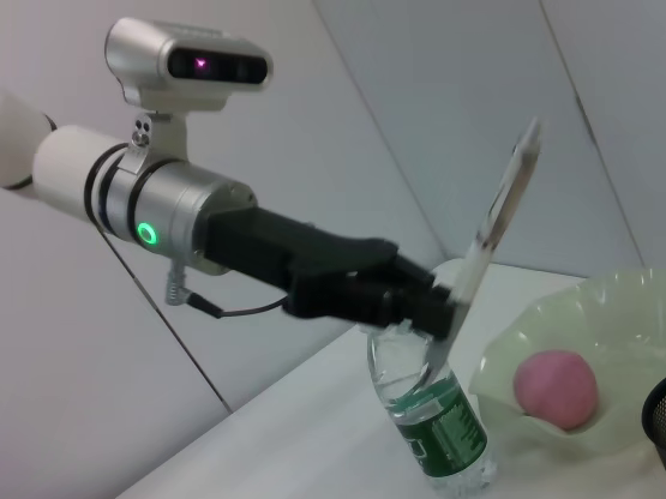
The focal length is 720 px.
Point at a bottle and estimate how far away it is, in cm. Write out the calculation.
Position in the image: (438, 425)
Endpoints: (396, 425), (459, 388)
Apparent size = √((459 - 396)² + (425 - 388)²) = 73 px
True size ≈ 5.6 cm
Distance = focal length · true size / apparent size = 720 · 5.6 / 73 = 55.2 cm
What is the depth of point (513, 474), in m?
0.574
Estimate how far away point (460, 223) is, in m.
0.956
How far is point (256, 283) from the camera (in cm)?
94.4
